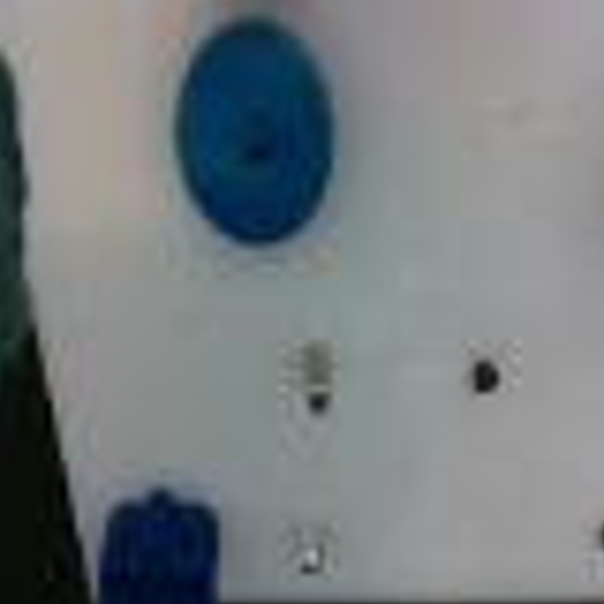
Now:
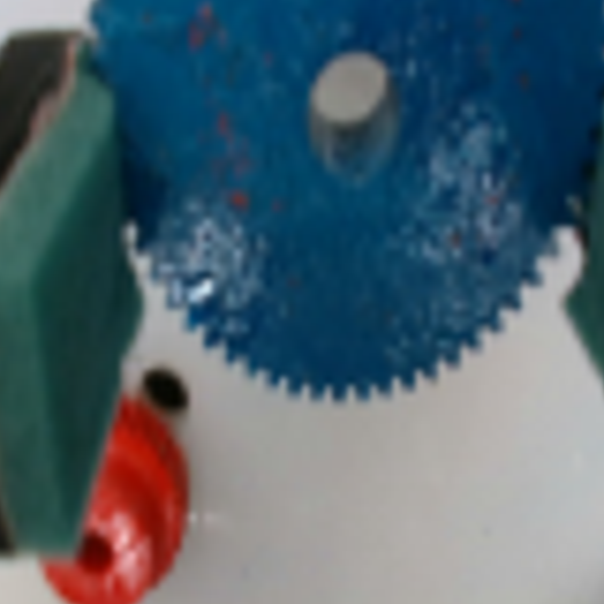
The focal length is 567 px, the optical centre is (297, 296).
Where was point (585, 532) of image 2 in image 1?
out of view
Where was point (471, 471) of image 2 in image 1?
out of view
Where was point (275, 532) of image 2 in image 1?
out of view
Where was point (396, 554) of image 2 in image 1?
out of view
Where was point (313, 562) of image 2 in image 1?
out of view
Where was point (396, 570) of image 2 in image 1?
out of view
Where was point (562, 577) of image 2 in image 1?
out of view
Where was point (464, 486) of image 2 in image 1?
out of view
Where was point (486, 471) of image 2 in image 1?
out of view
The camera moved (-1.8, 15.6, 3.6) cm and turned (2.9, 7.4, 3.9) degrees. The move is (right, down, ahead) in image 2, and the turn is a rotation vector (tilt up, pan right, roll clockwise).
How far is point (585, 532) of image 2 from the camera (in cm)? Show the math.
In image 1: out of view, so can't triangulate
Depth by eye ≈ 38.0 cm
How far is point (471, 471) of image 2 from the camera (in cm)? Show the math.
In image 1: out of view, so can't triangulate
Depth by eye ≈ 36.0 cm
